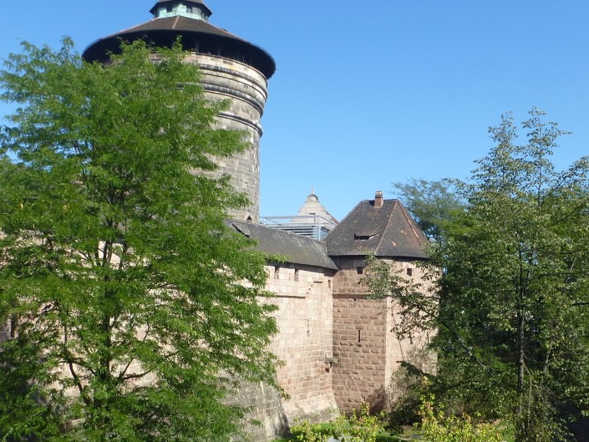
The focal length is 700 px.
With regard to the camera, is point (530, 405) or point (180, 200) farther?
point (530, 405)

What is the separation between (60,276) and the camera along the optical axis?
851cm

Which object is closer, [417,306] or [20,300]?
[20,300]

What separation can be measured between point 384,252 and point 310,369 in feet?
16.6

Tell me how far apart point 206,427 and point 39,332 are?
2.59 metres

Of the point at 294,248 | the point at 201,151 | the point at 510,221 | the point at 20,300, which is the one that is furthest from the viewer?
the point at 294,248

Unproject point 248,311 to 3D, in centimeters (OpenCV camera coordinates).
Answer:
(-63, 124, 954)

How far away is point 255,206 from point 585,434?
14121 millimetres

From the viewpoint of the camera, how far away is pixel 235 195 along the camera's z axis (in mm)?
10469

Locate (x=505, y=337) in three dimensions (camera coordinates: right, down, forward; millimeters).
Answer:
(3930, 2182, 13450)

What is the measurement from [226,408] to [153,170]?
11.5ft

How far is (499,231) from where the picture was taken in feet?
39.1

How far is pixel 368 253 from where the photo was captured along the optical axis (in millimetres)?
14945

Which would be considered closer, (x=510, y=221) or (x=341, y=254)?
(x=510, y=221)

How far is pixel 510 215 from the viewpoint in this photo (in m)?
11.9

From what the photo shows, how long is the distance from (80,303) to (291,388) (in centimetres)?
1515

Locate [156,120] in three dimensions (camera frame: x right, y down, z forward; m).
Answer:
(-1.90, -1.38, 9.59)

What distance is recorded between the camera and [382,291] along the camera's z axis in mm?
14270

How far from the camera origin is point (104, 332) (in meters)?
8.74

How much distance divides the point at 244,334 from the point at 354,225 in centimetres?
1704

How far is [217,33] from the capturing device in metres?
25.6

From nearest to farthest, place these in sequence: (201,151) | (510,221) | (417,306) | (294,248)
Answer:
1. (201,151)
2. (510,221)
3. (417,306)
4. (294,248)

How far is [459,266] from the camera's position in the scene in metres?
13.5
